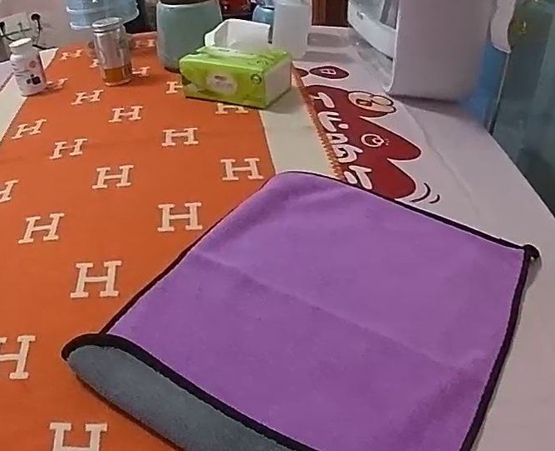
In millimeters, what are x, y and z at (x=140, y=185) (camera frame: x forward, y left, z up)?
(557, 150, 48)

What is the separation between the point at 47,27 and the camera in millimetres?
2096

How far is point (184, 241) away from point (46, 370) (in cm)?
18.2

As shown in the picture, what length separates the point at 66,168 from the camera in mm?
596

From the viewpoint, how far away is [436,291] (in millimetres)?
436

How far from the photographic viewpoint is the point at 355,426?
1.073ft

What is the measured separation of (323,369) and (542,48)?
59.0 cm

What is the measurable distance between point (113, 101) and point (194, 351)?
51.0 cm

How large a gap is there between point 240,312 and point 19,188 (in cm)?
34.8

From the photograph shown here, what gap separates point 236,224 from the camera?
487 mm

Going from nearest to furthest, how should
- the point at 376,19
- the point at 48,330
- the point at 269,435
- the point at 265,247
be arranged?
the point at 269,435 → the point at 48,330 → the point at 265,247 → the point at 376,19

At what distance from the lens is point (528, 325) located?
16.54 inches

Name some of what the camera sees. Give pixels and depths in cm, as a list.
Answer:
- towel (326, 339): 38.7 cm

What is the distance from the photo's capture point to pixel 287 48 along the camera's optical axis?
0.884m

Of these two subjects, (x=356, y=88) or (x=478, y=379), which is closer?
(x=478, y=379)

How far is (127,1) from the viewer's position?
880 mm

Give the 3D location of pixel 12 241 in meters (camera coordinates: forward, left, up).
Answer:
(0.485, 0.276, -0.004)

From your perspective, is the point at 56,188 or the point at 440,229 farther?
the point at 56,188
